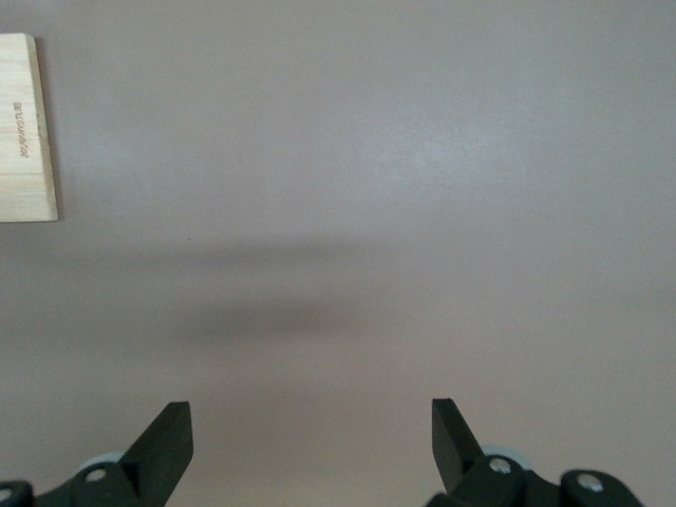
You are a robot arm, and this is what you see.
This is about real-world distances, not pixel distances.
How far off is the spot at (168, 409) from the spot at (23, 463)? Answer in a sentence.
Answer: I get 0.690 m.
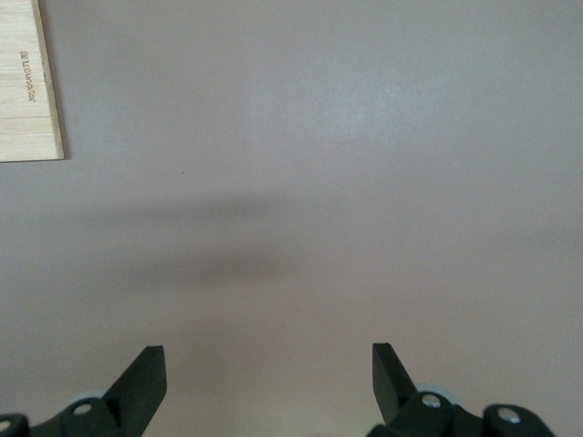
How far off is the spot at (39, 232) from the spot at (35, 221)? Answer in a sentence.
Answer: I get 0.019 m.
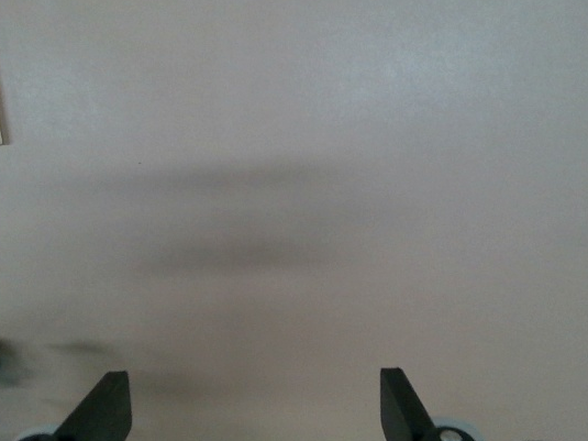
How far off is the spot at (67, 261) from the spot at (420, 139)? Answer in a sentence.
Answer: I get 0.495 m.
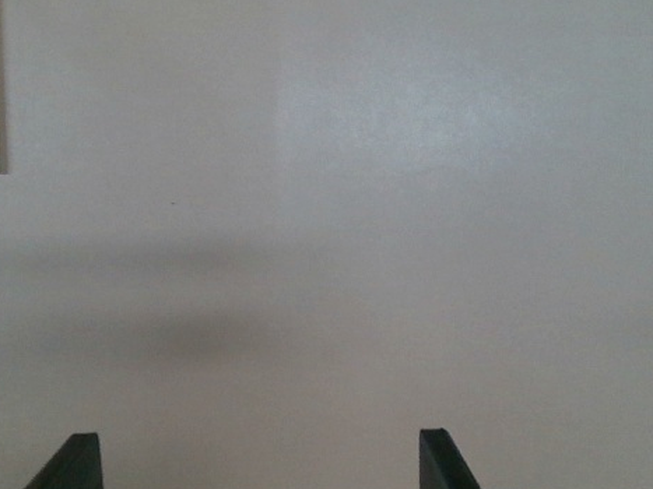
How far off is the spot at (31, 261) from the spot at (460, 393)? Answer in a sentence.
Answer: I get 0.492 m.
